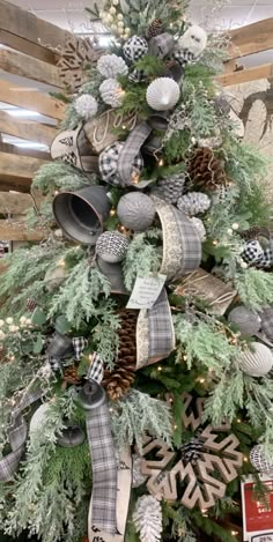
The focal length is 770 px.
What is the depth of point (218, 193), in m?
2.146
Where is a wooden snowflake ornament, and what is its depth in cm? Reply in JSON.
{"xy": [196, 474], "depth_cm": 206.9}
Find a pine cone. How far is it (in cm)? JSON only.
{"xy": [124, 358], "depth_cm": 199.1}
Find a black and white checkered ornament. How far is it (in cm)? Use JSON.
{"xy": [112, 163], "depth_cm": 205.7}
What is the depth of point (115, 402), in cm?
201.2
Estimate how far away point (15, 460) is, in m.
2.084
